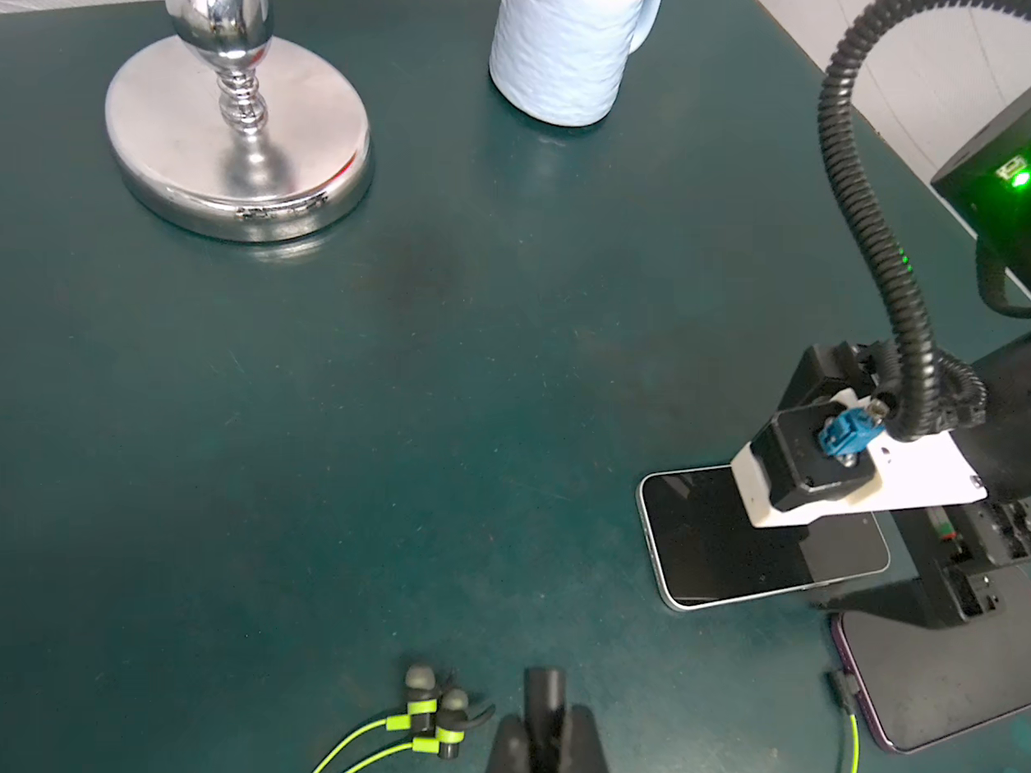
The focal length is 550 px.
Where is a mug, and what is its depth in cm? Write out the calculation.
Position in the image: (577, 11)
Edge pixels: (497, 20), (635, 49)
Span in the image = √((635 - 497)² + (49 - 20)²) = 141 px
Real span ≈ 10.0 cm
Distance from the camera = focal length · real span / span in the image = 550 · 10.0 / 141 = 39.0 cm
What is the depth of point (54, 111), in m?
0.323
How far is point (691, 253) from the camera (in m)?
0.402
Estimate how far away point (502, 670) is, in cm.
25.9
